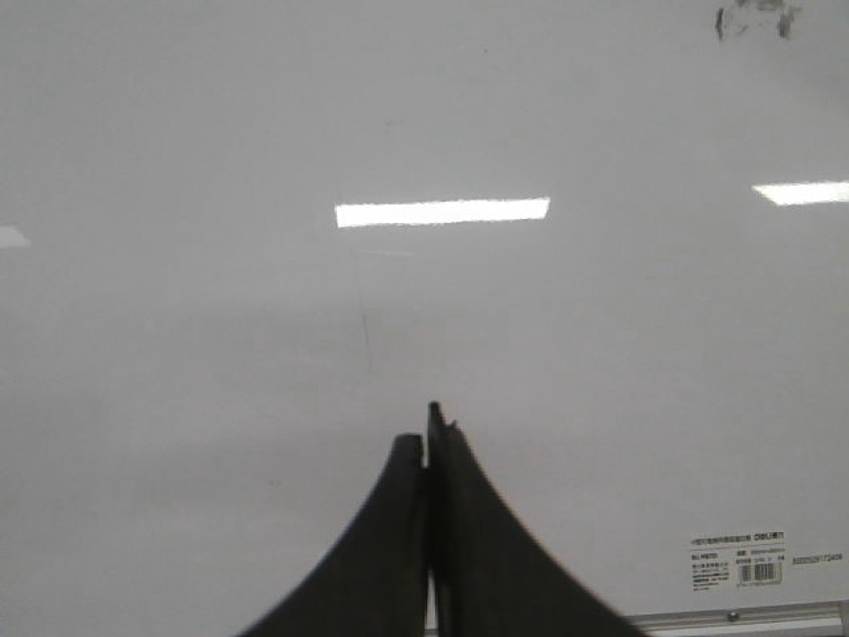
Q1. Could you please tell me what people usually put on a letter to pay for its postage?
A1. A postage stamp

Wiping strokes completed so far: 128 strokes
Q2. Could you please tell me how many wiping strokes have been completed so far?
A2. 128 strokes

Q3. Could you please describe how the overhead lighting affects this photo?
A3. Bright lights are reflected as white patches on the glossy surface.

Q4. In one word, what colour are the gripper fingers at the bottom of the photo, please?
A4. Black

Q5. Which way must you shift to be aligned with the small printed label at pixel <742, 559>: left or right?
A5. right

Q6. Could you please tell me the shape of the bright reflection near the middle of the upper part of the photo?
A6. A long, thin rectangle

Q7. How far does the small printed label at pixel <742, 559> lie from the point of view of this shot? Use cm. A rough figure will do.
A7. 34

